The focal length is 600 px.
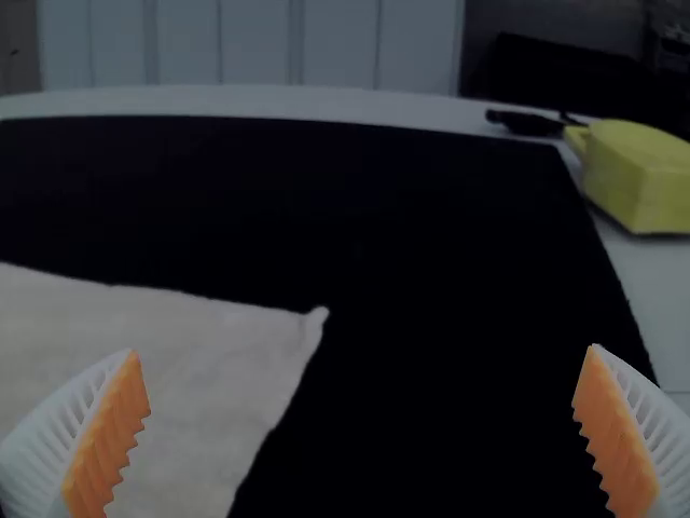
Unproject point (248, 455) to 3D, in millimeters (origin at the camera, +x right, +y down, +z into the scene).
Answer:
(-60, 106, 322)

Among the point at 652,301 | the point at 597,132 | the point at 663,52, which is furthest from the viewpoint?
the point at 663,52

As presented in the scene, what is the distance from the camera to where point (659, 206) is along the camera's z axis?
57.7cm

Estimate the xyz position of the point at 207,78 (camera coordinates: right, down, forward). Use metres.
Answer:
(-0.896, -1.182, 3.417)

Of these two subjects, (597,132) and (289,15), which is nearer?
(597,132)

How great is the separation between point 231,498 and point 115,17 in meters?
3.71

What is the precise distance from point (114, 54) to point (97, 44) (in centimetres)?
15.8

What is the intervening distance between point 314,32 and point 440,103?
245.7cm

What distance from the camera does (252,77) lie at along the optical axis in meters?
3.39

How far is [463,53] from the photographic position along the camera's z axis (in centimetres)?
348.7

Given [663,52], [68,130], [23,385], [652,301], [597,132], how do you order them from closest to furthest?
[23,385], [652,301], [597,132], [68,130], [663,52]

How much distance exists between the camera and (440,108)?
3.228ft

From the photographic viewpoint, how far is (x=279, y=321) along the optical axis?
1.427 feet

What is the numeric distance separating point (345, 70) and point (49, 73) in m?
2.11

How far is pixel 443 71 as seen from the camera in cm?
323.1

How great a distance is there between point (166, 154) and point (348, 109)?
1.130ft

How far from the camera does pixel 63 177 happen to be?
2.157 ft

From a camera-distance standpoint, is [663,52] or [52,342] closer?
[52,342]

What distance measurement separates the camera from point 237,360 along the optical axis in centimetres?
39.3

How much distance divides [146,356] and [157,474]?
0.353ft

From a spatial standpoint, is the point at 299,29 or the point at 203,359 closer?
the point at 203,359

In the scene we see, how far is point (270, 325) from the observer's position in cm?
43.0

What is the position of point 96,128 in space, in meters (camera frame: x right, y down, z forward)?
(-0.395, -0.217, 0.817)
